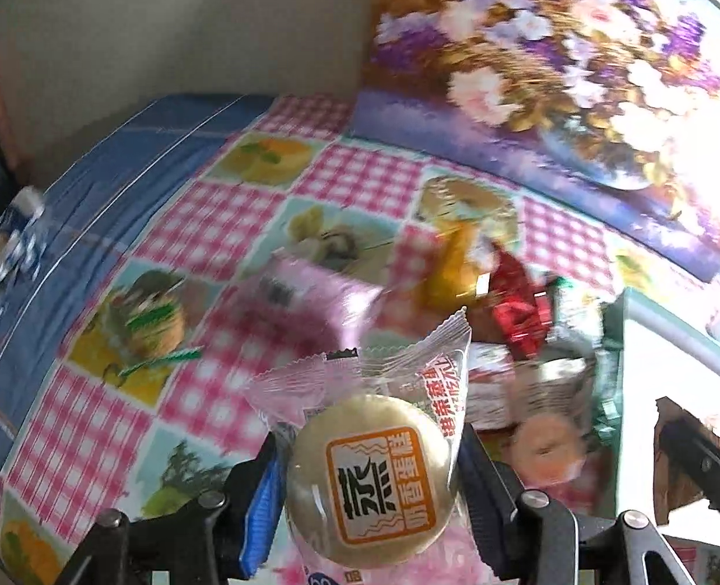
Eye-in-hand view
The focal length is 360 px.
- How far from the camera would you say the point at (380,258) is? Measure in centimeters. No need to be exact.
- Estimated at 32 centimeters.
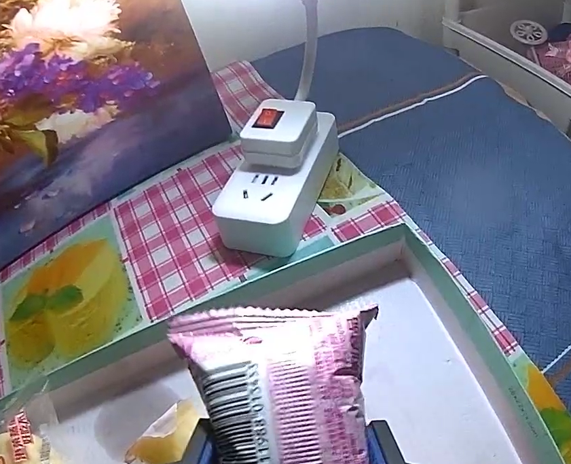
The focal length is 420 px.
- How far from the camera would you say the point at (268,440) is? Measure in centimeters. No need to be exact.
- Estimated at 9 centimeters.
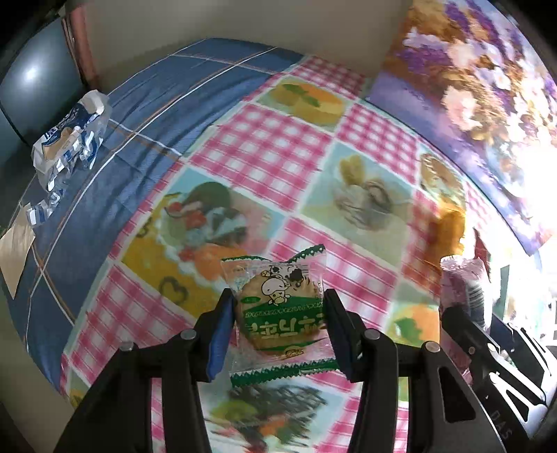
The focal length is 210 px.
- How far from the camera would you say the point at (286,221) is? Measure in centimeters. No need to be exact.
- Estimated at 19 centimeters.
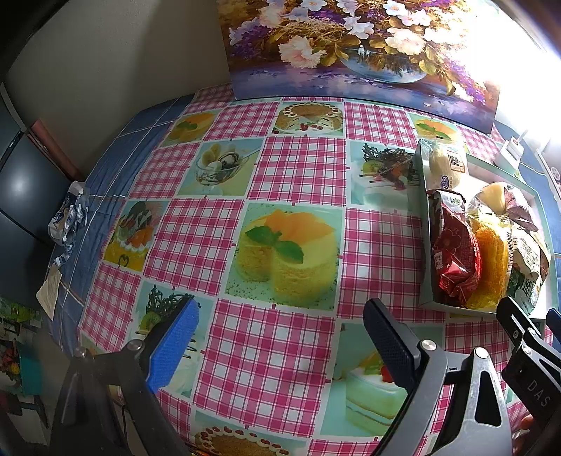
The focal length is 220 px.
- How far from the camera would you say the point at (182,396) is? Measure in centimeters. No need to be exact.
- Estimated at 17 centimeters.
